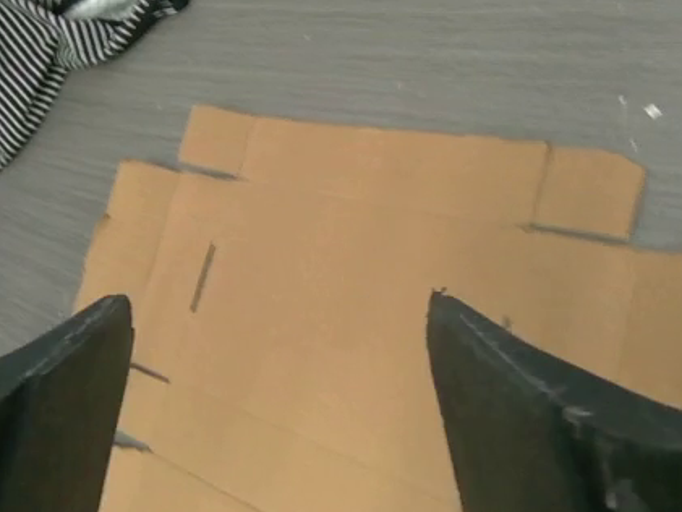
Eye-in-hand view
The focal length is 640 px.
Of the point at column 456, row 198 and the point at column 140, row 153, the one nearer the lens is the point at column 456, row 198.
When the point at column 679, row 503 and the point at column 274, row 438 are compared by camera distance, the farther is the point at column 274, row 438.
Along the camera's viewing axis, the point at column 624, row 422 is 8cm out.
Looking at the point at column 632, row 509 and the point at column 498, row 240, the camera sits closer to the point at column 632, row 509.
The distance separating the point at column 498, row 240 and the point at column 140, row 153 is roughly 37cm.
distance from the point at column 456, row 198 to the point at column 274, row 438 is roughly 22cm
